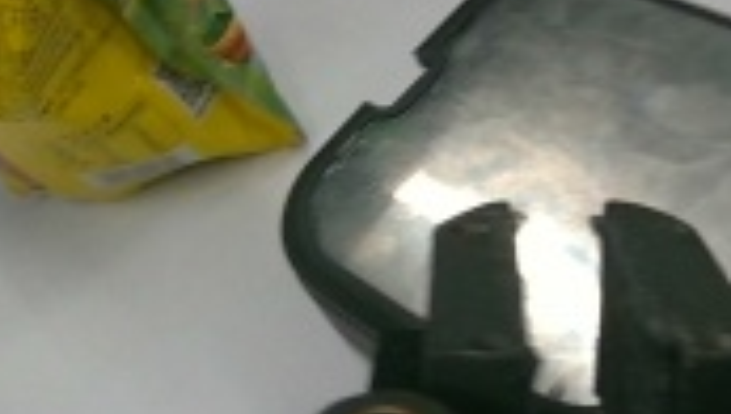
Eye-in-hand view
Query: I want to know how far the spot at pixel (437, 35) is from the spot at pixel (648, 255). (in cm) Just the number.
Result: 7.9
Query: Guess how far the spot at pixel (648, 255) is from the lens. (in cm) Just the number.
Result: 8.7
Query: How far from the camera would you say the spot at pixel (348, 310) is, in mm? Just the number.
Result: 137
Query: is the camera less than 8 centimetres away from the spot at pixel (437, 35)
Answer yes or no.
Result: no
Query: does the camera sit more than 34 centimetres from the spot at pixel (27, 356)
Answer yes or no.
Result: no
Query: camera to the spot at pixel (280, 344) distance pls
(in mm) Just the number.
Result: 241
